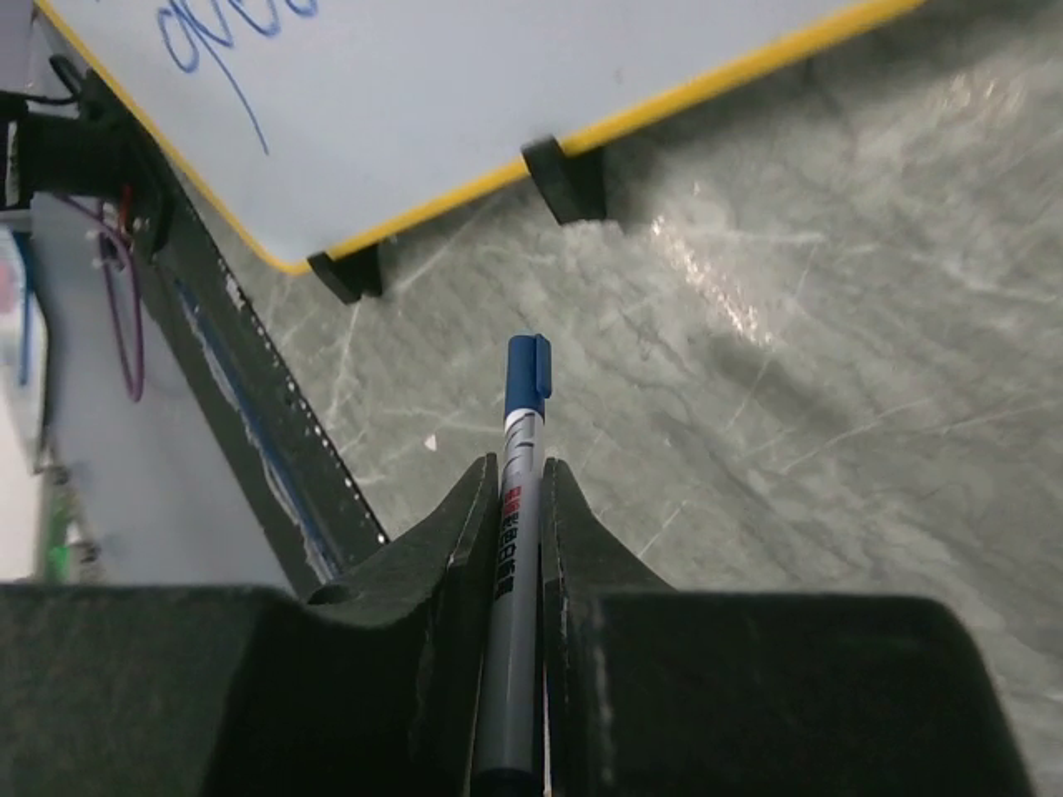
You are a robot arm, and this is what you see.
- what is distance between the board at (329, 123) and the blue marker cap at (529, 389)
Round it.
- 0.16 m
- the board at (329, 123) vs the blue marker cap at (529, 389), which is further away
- the board
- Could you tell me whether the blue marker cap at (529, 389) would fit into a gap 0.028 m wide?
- yes
